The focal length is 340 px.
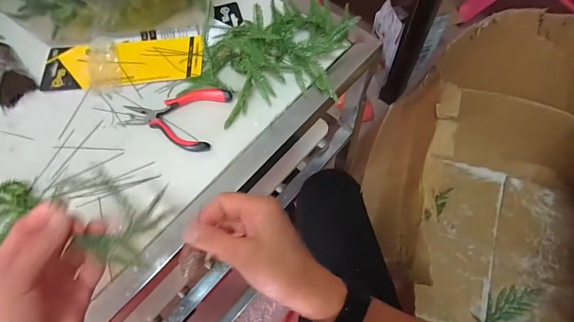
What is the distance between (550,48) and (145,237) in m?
1.080

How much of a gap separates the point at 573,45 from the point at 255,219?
1016mm

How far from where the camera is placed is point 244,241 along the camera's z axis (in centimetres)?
26.7

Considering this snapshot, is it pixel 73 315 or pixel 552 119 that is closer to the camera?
pixel 73 315

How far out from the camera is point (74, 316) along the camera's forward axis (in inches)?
9.83

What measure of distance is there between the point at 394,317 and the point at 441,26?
1.088 m

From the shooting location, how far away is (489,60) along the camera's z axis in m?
1.002

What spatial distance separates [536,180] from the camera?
112.3 centimetres

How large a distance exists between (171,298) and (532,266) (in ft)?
3.510

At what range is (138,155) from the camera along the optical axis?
41.9 centimetres

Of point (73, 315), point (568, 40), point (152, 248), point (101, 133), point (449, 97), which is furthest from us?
point (568, 40)

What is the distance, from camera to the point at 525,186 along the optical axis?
114.2 cm

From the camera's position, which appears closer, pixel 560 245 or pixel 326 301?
pixel 326 301

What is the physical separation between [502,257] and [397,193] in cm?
56.0

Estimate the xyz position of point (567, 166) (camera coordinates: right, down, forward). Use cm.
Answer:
(85.5, 1.8, 103.6)

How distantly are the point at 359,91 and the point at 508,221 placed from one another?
0.875m

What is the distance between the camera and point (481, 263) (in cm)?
104.6

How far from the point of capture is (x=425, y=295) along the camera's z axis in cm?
103.5

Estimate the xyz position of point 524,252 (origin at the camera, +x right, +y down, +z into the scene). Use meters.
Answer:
(0.726, 0.279, 1.037)

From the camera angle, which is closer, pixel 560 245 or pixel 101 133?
pixel 101 133

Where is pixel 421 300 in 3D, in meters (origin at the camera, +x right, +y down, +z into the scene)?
(0.410, 0.426, 1.031)

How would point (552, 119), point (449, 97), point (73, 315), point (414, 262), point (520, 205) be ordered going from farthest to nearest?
point (520, 205) → point (552, 119) → point (449, 97) → point (414, 262) → point (73, 315)

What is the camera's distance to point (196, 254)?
0.948ft
